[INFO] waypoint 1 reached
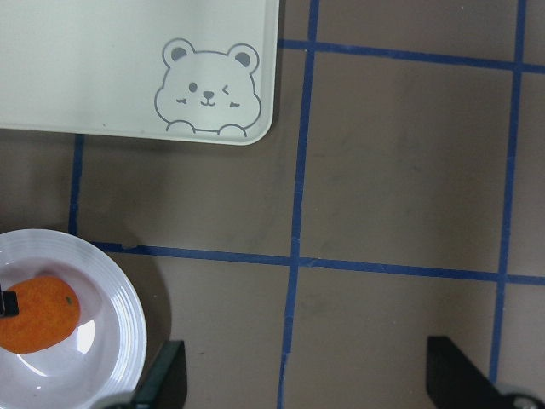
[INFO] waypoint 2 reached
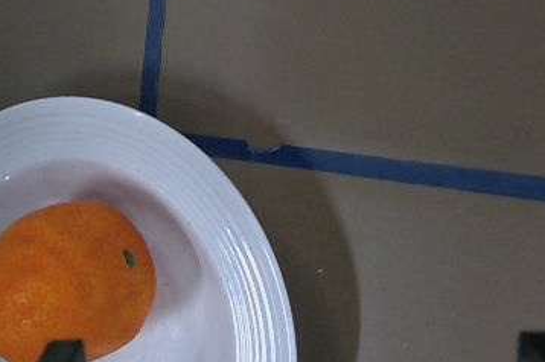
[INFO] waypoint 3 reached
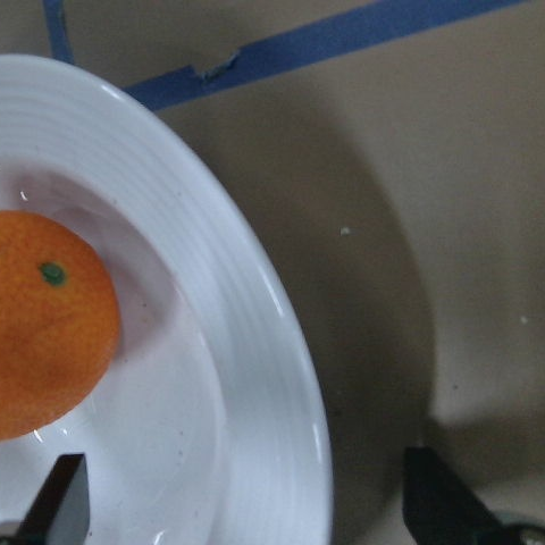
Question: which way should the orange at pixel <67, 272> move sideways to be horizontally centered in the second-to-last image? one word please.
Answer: right

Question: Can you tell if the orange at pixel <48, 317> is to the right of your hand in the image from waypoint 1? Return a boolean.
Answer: false

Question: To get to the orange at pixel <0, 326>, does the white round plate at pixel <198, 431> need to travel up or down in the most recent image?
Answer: up

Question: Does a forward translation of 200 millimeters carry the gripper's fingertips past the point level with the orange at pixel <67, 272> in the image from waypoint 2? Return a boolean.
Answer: true

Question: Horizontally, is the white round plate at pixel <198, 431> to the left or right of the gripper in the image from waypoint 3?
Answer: left

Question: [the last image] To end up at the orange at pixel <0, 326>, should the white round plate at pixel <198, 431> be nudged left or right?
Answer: left

